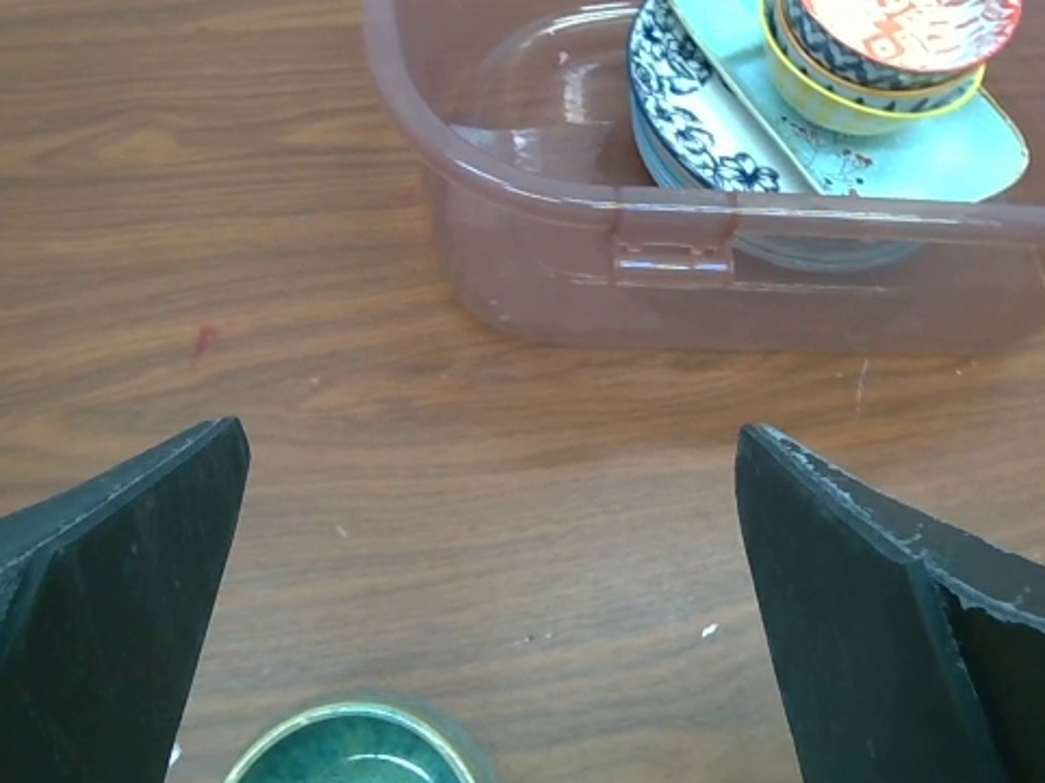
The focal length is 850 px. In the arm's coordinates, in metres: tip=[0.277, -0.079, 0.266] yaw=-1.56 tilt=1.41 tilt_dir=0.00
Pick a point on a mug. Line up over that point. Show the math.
Mug: at (347, 781)
Going straight down, the gripper lands at: (467, 682)
Gap right in the image ≈ -0.045 m
Gap up in the image ≈ -0.039 m
Image right, in the arm's axes = (cos(yaw), sin(yaw)) = (cos(-1.56), sin(-1.56)) = (0.011, -1.000)
Image up, in the arm's axes = (-sin(yaw), cos(yaw)) = (1.000, 0.011)
Move = gap right × image right + gap up × image up = -0.045 × (0.011, -1.000) + (-0.039) × (1.000, 0.011) = (-0.039, 0.045) m
Target = tip + move = (0.277, -0.079) + (-0.039, 0.045) = (0.238, -0.034) m
Distance to move = √((-0.039)² + 0.045²) = 0.060 m
Lined up before the move (within 0.02 m)? 0.060 ≥ 0.02, so no
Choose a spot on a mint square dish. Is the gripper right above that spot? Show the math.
Mint square dish: at (955, 146)
Going straight down, the gripper lands at: (467, 682)
Gap right in the image ≈ 0.257 m
Gap up in the image ≈ 0.265 m
Image right, in the arm's axes = (cos(yaw), sin(yaw)) = (cos(-1.56), sin(-1.56)) = (0.011, -1.000)
Image up, in the arm's axes = (-sin(yaw), cos(yaw)) = (1.000, 0.011)
Move = gap right × image right + gap up × image up = 0.257 × (0.011, -1.000) + 0.265 × (1.000, 0.011) = (0.268, -0.254) m
Target = tip + move = (0.277, -0.079) + (0.268, -0.254) = (0.545, -0.333) m
Distance to move = √(0.268² + (-0.254)²) = 0.369 m
Lined up (within 0.02 m)? 0.369 ≥ 0.02, so no
